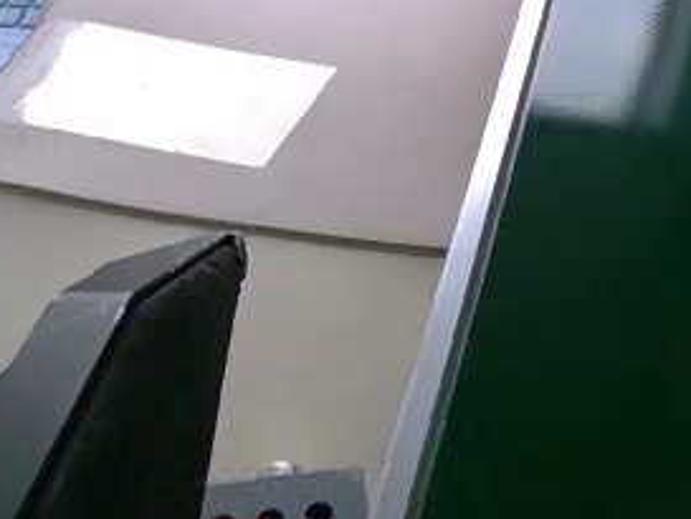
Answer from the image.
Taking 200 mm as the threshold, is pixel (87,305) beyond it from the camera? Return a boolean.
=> false
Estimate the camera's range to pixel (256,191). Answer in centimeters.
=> 28.8 cm
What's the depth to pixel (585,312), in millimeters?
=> 165 mm
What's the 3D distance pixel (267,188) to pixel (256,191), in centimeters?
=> 0.3 cm
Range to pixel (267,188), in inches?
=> 11.4 in
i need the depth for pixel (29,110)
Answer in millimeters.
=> 328 mm
